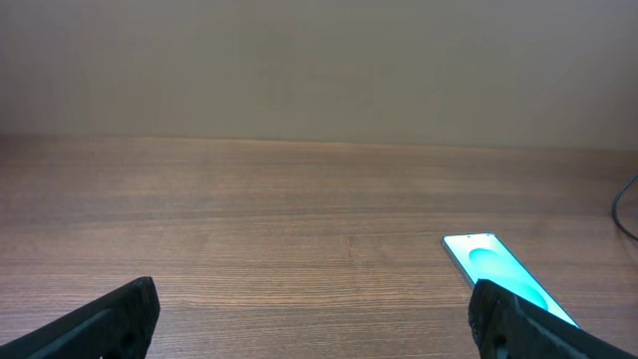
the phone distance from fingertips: 322 mm
